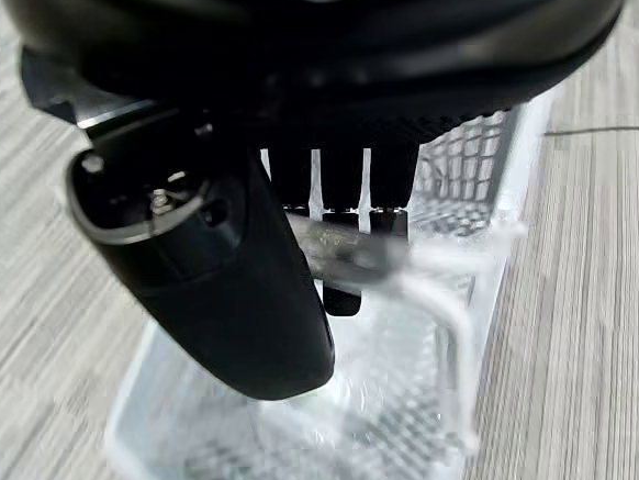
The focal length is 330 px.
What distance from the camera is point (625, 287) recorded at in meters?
0.624

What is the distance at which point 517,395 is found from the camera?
0.545 m

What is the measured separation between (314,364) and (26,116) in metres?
1.614

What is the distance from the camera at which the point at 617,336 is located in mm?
579

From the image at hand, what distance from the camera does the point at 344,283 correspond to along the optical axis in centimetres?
11.7

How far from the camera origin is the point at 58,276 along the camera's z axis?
0.791 m

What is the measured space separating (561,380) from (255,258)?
0.684m

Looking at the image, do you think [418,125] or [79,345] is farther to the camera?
[79,345]

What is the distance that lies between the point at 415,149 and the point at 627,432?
68.7 cm

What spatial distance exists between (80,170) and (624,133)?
3.673 ft

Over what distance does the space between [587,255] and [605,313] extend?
121mm

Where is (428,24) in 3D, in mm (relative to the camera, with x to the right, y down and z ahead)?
(16, -31, 49)

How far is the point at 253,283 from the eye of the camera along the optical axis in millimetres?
69

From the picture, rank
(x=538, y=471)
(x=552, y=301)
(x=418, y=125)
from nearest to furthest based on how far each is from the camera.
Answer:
(x=418, y=125), (x=538, y=471), (x=552, y=301)

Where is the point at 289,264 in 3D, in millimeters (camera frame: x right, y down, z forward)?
(-7, 6, 78)

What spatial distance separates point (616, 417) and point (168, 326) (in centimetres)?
72.1

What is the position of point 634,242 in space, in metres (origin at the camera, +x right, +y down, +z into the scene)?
(0.634, 0.005, 0.665)

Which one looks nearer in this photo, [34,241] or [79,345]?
[79,345]

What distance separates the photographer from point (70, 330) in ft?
2.319

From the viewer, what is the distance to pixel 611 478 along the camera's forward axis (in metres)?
0.471

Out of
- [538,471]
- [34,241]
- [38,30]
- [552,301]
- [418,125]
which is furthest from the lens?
[34,241]

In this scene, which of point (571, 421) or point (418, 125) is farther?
point (571, 421)

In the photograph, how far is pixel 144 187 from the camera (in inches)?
2.40
